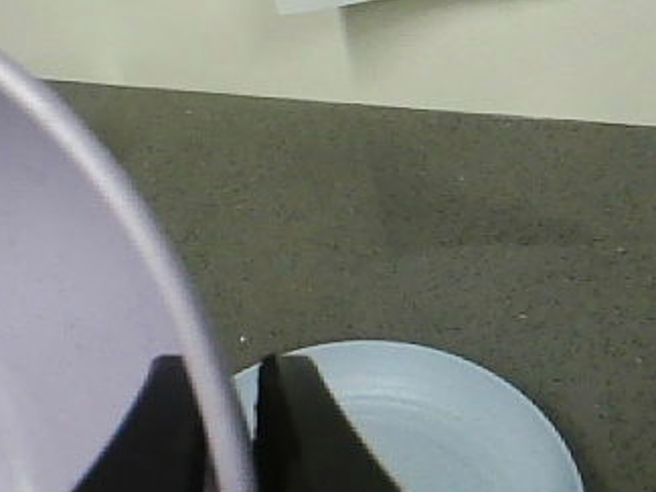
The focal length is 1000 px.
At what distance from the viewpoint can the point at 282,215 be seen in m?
0.739

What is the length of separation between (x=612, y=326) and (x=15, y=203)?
0.498 m

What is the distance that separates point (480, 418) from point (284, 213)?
0.866ft

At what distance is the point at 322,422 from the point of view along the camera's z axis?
0.099 m

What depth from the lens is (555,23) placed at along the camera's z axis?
72.6 cm

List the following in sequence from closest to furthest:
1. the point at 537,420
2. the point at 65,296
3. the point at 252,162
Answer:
the point at 65,296
the point at 537,420
the point at 252,162

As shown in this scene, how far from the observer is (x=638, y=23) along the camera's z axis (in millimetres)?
701

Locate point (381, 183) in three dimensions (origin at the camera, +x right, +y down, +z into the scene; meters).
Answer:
(0.040, -0.047, 0.751)

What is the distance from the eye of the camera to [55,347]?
0.148 meters

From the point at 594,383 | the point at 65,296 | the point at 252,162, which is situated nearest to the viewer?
the point at 65,296

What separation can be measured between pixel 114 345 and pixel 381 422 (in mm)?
420

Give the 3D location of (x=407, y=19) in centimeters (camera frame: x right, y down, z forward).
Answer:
(6.3, -17.8, 77.9)

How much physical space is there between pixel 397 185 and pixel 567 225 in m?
0.131

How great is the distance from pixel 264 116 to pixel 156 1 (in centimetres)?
14.7

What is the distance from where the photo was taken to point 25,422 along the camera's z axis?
0.153 metres

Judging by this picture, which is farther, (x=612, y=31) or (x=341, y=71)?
(x=341, y=71)

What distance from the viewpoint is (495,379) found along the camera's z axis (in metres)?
0.533

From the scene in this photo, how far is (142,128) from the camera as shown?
89.2 centimetres

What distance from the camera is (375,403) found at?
1.828 ft

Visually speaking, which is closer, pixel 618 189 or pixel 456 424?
pixel 456 424

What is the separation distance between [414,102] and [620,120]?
16.2 cm

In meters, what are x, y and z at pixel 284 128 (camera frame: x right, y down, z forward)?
(-0.037, -0.100, 0.844)

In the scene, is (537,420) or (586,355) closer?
(537,420)
